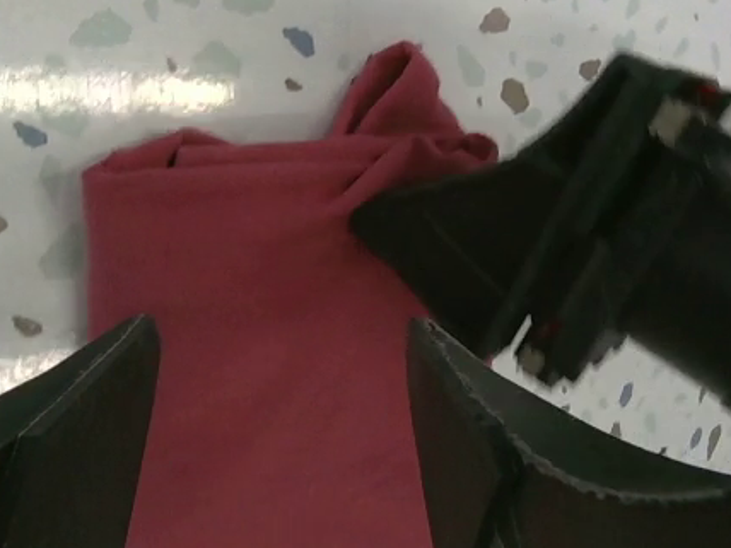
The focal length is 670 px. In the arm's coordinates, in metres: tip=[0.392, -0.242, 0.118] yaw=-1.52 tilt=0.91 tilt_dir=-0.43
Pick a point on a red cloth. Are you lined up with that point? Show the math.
Red cloth: pixel (280, 514)
Spot straight below the gripper: (155, 279)
Error right in the image ≈ 0.050 m
Error up in the image ≈ -0.097 m
Image right, in the arm's axes = (cos(yaw), sin(yaw)) = (cos(-1.52), sin(-1.52)) = (0.051, -0.999)
Image up, in the arm's axes = (-sin(yaw), cos(yaw)) = (0.999, 0.051)
Move = error right * image right + error up * image up = 0.050 * (0.051, -0.999) + (-0.097) * (0.999, 0.051) = (-0.094, -0.055) m
Goal = tip + move = (0.392, -0.242) + (-0.094, -0.055) = (0.298, -0.297) m
Length of the move = sqrt((-0.094)^2 + (-0.055)^2) = 0.109 m
Lined up (within 0.02 m)? 0.109 >= 0.02, so no
